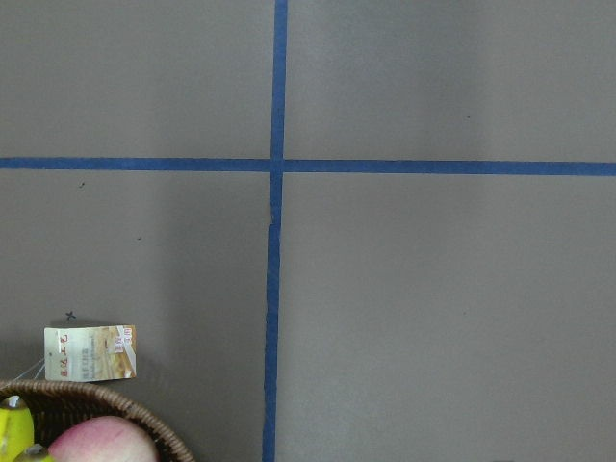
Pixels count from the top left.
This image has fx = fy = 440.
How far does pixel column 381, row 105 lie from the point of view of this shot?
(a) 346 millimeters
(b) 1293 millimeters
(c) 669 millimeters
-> a
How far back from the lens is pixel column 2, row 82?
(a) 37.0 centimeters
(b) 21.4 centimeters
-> a
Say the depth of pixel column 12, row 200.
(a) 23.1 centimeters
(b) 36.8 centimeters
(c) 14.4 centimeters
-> b
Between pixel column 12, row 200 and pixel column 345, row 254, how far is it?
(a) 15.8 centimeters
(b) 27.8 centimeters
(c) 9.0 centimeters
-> b
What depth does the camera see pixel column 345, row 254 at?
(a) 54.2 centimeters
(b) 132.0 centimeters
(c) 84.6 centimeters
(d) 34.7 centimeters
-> d
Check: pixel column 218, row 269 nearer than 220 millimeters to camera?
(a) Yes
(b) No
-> b
